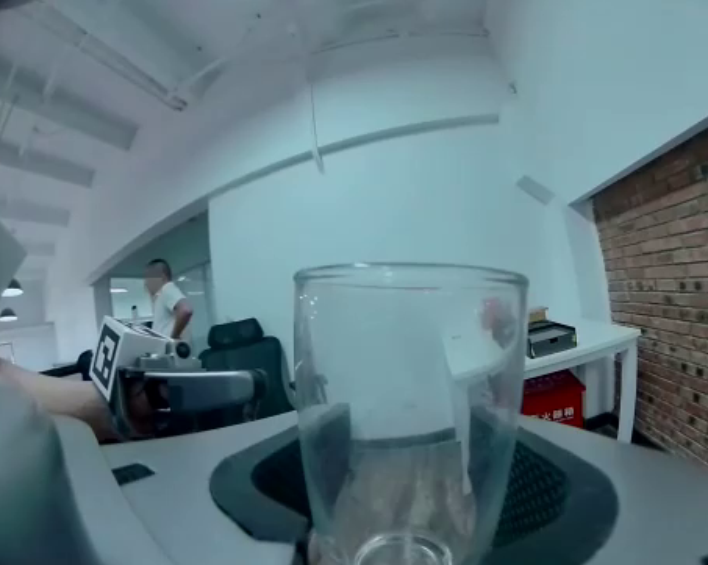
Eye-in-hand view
distance from camera to the surface at (518, 119) ... 1.01 m
range to the surface at (407, 419) ... 0.06 m
real distance the surface at (383, 233) to the surface at (235, 225) ... 1.12 m
lens-to-surface at (383, 233) distance ... 1.37 m
sensor-to-surface at (375, 208) distance ... 1.39 m
estimated depth of the surface at (385, 234) ... 1.36 m
the surface at (286, 95) distance to camera ... 1.59 m
the surface at (235, 225) z distance from camera ... 1.71 m
